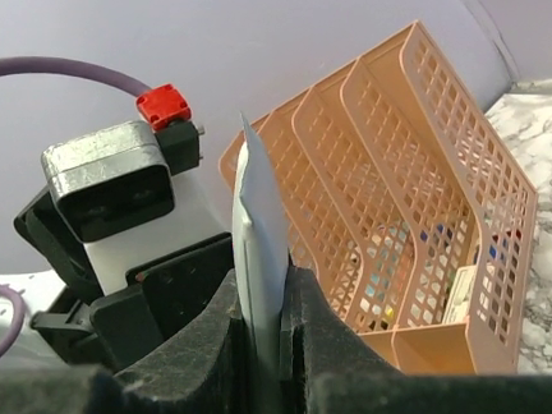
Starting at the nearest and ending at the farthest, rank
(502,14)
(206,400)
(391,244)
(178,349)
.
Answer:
(206,400) → (178,349) → (391,244) → (502,14)

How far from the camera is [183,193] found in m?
0.216

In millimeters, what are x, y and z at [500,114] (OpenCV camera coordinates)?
(373, -154, 821)

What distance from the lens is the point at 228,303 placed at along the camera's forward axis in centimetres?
11.2

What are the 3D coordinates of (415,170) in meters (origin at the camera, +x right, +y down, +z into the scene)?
(0.168, -0.044, 0.600)

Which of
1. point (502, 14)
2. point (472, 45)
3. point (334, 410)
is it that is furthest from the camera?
point (472, 45)

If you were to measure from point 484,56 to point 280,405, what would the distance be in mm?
888

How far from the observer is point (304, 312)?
0.105 m

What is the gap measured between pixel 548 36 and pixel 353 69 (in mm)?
376

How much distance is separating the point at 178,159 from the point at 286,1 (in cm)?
63.1

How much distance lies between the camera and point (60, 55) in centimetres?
68.9

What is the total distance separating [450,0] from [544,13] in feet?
0.531

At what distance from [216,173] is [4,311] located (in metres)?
0.456

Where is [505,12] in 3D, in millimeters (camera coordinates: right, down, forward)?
(361, -307, 778)

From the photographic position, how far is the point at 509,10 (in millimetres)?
767

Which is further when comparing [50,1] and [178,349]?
[50,1]

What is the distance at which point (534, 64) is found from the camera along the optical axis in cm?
81.7

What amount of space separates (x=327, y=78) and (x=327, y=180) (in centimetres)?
12.9

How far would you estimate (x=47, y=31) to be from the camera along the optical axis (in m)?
0.674

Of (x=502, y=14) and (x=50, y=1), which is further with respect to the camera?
(x=502, y=14)

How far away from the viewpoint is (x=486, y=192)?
53.5cm

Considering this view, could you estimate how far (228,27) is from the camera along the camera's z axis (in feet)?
2.467

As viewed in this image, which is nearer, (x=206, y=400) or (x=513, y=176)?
(x=206, y=400)
